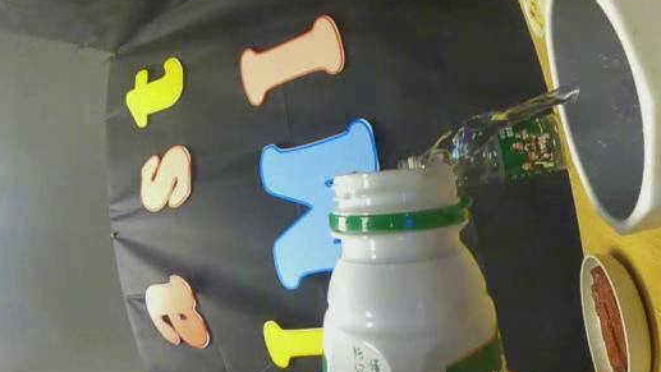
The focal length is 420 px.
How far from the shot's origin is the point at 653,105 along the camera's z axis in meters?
0.063

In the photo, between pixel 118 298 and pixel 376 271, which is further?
pixel 118 298

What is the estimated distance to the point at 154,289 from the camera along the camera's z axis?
43.84 inches

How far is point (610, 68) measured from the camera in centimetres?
10.6

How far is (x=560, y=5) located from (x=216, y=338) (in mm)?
1086

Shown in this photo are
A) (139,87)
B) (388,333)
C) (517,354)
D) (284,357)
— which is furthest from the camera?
(139,87)

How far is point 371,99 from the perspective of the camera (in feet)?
2.774

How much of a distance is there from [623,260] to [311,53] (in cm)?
80.3

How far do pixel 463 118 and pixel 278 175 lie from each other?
0.420m

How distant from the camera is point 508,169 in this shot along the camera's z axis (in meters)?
0.354

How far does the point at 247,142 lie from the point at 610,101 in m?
0.919

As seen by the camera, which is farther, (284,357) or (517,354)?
(284,357)

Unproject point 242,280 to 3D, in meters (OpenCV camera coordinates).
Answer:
(-0.215, 0.248, 0.955)

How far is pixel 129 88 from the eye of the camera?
122.5 cm

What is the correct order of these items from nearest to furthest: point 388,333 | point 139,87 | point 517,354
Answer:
point 388,333
point 517,354
point 139,87

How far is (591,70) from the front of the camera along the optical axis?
0.111m

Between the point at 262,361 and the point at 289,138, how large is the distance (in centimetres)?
59.8

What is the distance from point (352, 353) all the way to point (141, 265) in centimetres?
121.6

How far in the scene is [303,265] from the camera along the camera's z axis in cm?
87.6

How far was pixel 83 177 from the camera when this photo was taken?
144.8cm

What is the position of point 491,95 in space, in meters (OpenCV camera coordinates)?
(0.297, -0.203, 0.736)

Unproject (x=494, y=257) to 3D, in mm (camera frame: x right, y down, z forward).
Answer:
(288, 146, 694)
